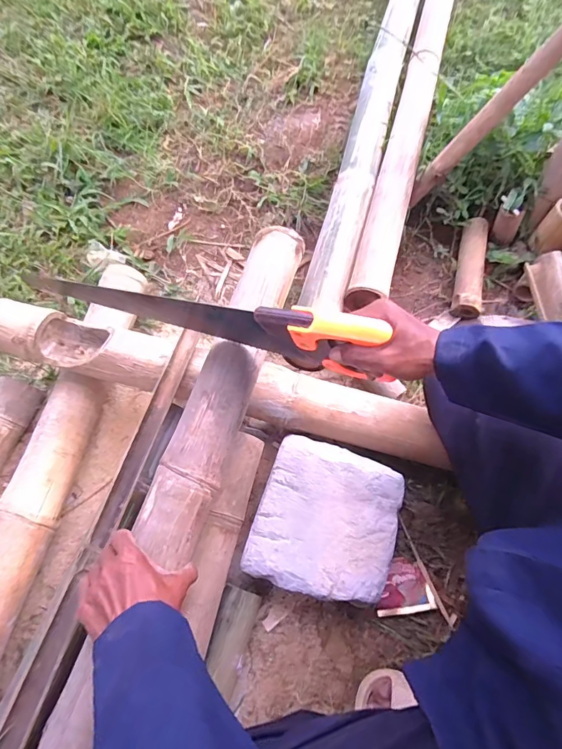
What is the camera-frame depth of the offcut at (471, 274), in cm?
88.3
